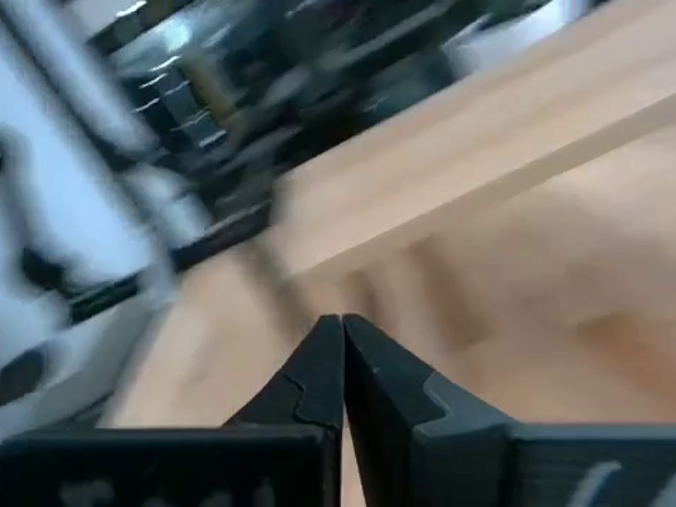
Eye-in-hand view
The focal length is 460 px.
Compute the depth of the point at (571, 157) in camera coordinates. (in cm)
approximately 20.5 cm
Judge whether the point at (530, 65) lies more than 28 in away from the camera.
no
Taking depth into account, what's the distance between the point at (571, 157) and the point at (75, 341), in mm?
approximately 832 mm
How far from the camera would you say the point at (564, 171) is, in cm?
approximately 20.7 cm
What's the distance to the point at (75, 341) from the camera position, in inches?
approximately 30.6 in
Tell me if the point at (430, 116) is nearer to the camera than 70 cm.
yes
